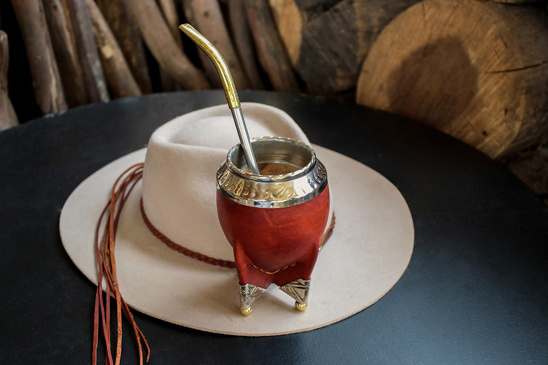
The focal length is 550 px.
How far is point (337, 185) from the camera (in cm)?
70.2
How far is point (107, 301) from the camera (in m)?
0.525
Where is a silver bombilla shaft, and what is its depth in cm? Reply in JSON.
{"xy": [228, 92], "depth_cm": 47.5}
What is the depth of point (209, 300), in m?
0.533
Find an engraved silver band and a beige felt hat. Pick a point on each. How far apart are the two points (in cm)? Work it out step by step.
Engraved silver band: pixel (272, 183), depth ≈ 44.6 cm
Beige felt hat: pixel (199, 229), depth ≈ 57.5 cm
Difference in the image plane ≈ 9.1 cm
Depth difference = 57.5 - 44.6 = 12.9 cm
Straight-line distance = sqrt(difference in the image plane^2 + depth difference^2) = sqrt(9.1^2 + 12.9^2) = 15.8 cm
